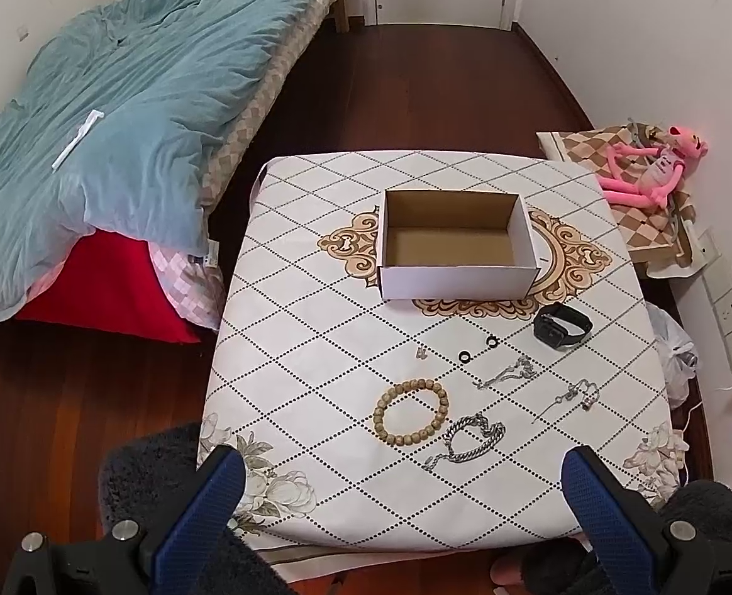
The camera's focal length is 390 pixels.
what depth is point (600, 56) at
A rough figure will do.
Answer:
Approximately 106 centimeters
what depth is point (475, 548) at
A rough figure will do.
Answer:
Approximately 32 centimeters
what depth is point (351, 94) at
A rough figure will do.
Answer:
Approximately 154 centimeters
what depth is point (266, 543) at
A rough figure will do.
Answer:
Approximately 34 centimeters
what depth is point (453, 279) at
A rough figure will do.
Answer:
Approximately 42 centimeters
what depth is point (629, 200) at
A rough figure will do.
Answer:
Approximately 81 centimeters
